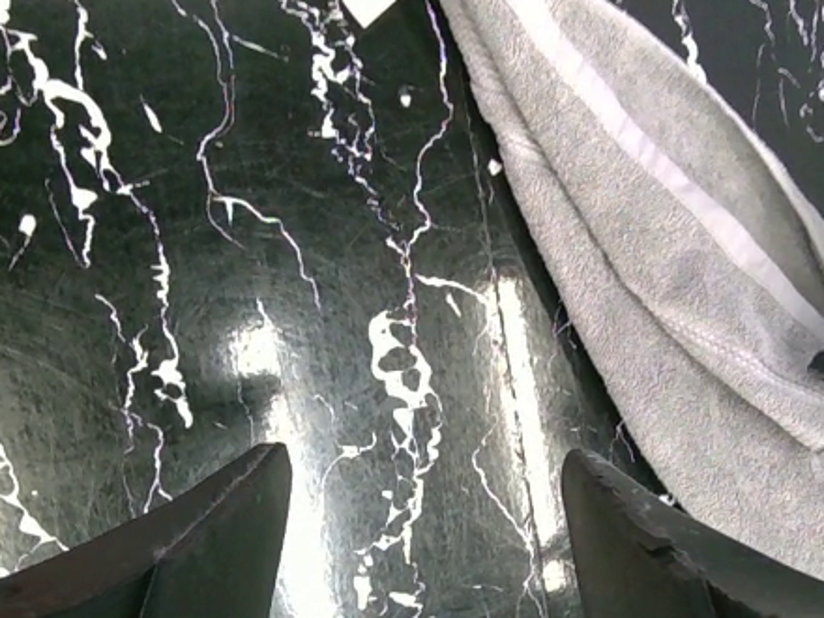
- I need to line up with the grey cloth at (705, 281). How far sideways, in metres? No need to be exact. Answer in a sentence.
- Taken left-right from the claw, the grey cloth at (705, 281) is located 0.13 m right.
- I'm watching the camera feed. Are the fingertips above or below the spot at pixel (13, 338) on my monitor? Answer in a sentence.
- The fingertips appear below the spot at pixel (13, 338) in the picture.
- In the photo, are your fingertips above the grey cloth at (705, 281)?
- No.
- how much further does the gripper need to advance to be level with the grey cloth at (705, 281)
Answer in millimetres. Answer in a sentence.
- Projected onto the approach axis, the distance from the fingertips to the grey cloth at (705, 281) comes to 173 mm.
